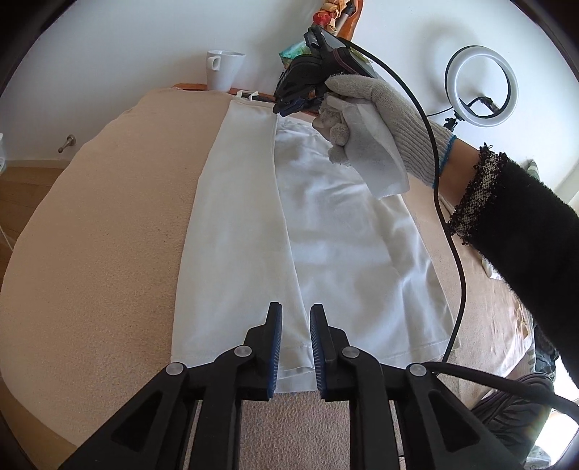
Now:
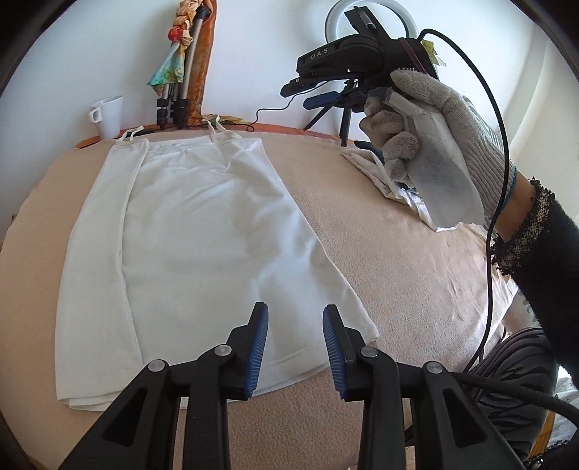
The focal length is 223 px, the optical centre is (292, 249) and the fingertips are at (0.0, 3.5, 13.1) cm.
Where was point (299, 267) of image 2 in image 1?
[421, 281]
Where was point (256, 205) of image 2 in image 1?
[392, 216]
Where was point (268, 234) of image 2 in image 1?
[405, 245]
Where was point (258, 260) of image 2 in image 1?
[400, 268]
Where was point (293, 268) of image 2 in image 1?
[419, 281]
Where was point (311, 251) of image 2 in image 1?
[427, 269]
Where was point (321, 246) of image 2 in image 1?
[433, 267]
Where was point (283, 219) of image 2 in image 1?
[411, 236]
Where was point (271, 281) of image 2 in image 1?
[408, 287]
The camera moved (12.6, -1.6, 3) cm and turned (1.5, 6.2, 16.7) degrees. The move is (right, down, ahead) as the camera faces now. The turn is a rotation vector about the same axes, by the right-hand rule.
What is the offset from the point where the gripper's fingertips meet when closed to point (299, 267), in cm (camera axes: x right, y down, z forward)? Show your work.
In image 1: (421, 281)
Lens distortion: too large to triangulate
Estimated depth ≈ 21.2 cm
Right of the camera = (x - centre x) × depth / focal length = (299 - 292) × 21.2 / 223 = 0.7 cm
Down from the camera = (y - centre y) × depth / focal length = (267 - 249) × 21.2 / 223 = 1.7 cm
Offset = (right, down, depth) - fingertips = (0.7, 1.7, 21.2) - (0.0, 3.5, 13.1) = (0.7, -1.8, 8.1) cm
Would closing now pinch that exact spot? no
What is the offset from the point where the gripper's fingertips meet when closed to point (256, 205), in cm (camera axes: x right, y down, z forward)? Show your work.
In image 1: (392, 216)
Lens distortion: too large to triangulate
Estimated depth ≈ 25.6 cm
Right of the camera ≈ -4.2 cm
Down from the camera ≈ -5.2 cm
Offset = (right, down, depth) - fingertips = (-4.2, -5.2, 25.6) - (0.0, 3.5, 13.1) = (-4.2, -8.7, 12.5) cm
Would closing now pinch that exact spot? no
